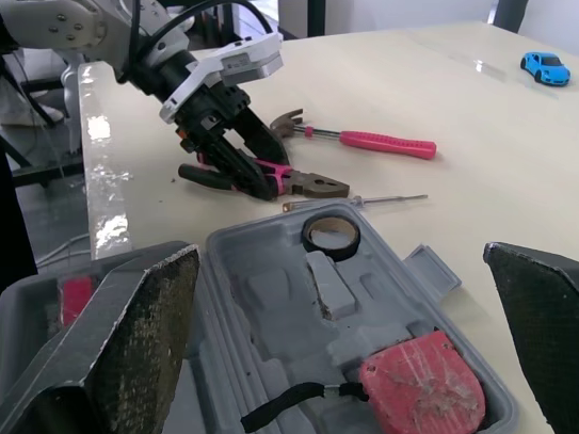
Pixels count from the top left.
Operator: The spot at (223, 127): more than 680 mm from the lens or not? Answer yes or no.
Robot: no
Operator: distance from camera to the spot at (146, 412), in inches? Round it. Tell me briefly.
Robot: Measured from the camera, the spot at (146, 412) is 3 in away.
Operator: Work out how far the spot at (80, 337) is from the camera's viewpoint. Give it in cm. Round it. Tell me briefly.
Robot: Looking through the camera, the spot at (80, 337) is about 6 cm away.
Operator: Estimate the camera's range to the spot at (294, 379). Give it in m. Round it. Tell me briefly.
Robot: The camera is separated from the spot at (294, 379) by 0.23 m.
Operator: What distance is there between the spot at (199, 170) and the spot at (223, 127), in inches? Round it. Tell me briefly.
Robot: Straight-line distance, the spot at (199, 170) to the spot at (223, 127): 2 in.
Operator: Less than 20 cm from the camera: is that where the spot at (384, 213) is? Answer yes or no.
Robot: no
